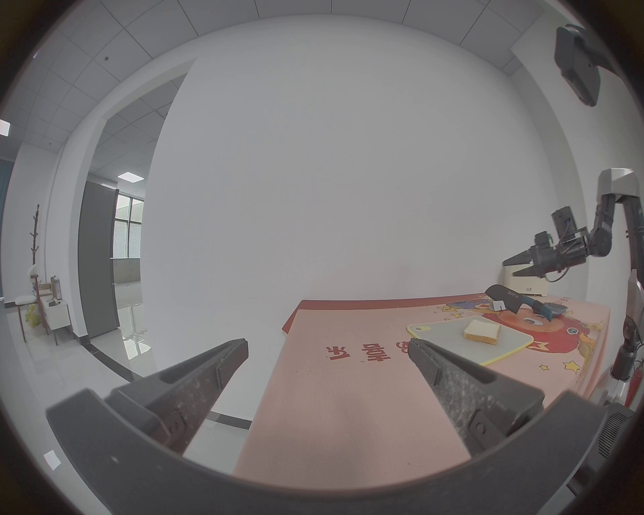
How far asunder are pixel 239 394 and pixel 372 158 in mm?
1126

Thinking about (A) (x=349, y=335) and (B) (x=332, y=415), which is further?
(A) (x=349, y=335)

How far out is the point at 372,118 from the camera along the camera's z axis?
630mm

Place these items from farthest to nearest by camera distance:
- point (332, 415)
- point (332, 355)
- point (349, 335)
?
point (349, 335) > point (332, 355) > point (332, 415)

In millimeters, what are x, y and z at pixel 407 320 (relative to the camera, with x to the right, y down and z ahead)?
(217, 163, 405)

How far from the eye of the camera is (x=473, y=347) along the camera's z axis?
0.237 meters

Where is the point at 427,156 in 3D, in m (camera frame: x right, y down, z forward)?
(0.466, -0.444, 0.637)

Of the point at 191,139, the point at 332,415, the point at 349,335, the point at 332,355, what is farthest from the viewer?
the point at 191,139

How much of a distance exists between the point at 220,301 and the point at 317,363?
0.571 m

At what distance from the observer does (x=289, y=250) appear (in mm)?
641

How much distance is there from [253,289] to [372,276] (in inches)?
18.17

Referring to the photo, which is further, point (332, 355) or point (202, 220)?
point (202, 220)

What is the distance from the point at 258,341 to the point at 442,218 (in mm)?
931

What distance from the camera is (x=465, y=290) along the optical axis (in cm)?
66.0

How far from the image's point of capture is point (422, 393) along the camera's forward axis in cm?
16.3

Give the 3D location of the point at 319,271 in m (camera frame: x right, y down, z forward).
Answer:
(-0.013, 0.055, 0.645)

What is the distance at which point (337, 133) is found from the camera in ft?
2.071

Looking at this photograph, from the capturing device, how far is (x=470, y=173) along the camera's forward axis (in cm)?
64.2

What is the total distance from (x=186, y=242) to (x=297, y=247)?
19.30 inches

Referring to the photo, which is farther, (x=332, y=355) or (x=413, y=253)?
(x=413, y=253)

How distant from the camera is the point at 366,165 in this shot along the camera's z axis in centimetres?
63.8

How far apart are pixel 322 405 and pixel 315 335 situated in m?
0.179

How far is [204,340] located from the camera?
64.2 centimetres
